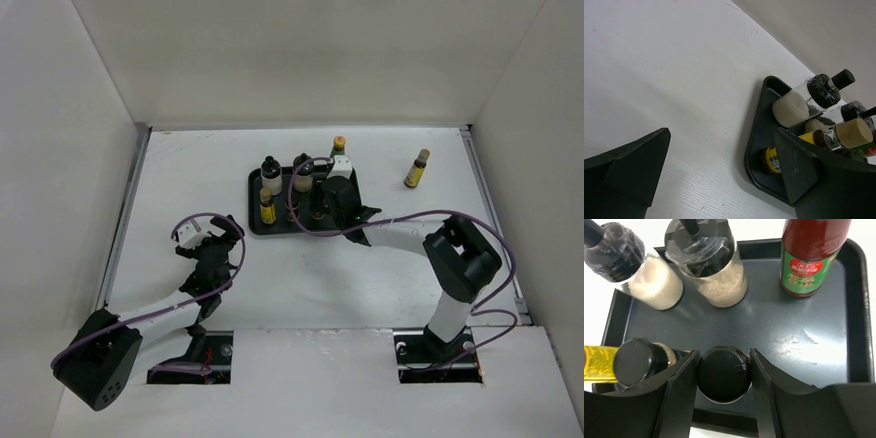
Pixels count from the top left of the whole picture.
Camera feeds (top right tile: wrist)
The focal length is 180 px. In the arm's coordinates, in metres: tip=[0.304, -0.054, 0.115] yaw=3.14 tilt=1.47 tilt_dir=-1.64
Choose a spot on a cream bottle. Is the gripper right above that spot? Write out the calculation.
Cream bottle: at (798, 105)
Where the gripper would land: (678, 162)
Error right in the image ≈ 0.177 m
Error up in the image ≈ 0.111 m
Image right, in the arm's axes = (cos(yaw), sin(yaw)) = (cos(3.14), sin(3.14)) = (-1.000, 0.002)
Image up, in the arm's axes = (-sin(yaw), cos(yaw)) = (-0.002, -1.000)
Move = error right · image right + error up · image up = 0.177 · (-1.000, 0.002) + 0.111 · (-0.002, -1.000) = (-0.177, -0.111) m
Goal = tip + move = (0.304, -0.054) + (-0.177, -0.111) = (0.127, -0.165) m
Length of the move = √((-0.177)² + (-0.111)²) = 0.209 m
Lined up (within 0.02 m)? 0.209 ≥ 0.02, so no
